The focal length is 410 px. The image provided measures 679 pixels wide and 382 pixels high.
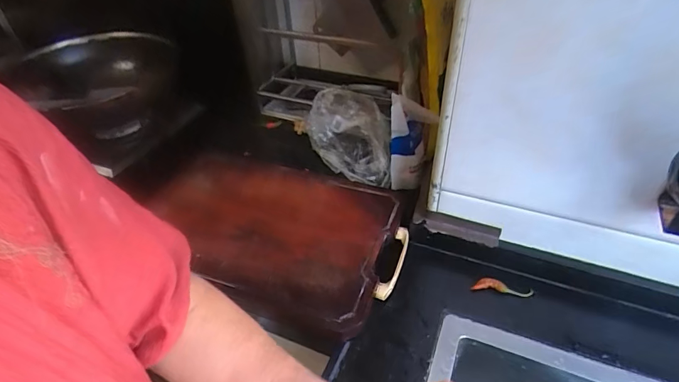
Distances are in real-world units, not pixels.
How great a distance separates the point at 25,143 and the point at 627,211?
1.792ft

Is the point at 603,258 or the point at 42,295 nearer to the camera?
the point at 42,295

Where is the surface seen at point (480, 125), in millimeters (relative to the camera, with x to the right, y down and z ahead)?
(162, -75, 472)

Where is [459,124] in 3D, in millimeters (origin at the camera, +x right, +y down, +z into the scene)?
(140, -78, 481)

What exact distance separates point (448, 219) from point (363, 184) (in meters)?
0.165

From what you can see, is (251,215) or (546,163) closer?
(546,163)

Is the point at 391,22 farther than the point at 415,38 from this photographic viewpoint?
Yes

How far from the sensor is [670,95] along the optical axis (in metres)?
0.373

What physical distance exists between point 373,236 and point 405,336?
14.2 cm

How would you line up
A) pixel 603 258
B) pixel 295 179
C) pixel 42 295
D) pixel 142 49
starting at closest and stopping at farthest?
1. pixel 42 295
2. pixel 603 258
3. pixel 295 179
4. pixel 142 49

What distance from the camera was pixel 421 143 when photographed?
689mm

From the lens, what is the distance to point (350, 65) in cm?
88.8

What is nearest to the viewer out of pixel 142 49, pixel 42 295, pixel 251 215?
pixel 42 295

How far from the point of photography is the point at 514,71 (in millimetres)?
402

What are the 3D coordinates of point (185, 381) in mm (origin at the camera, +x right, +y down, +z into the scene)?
(-123, 152, 329)

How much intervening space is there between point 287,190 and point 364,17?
1.187ft

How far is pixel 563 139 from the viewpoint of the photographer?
436 mm

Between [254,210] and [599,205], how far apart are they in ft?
1.513

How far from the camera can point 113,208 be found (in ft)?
0.936

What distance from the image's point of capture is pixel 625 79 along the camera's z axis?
1.223 feet

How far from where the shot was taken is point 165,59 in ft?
3.113

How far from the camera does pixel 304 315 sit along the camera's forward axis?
0.510 m

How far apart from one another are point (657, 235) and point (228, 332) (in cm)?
47.0
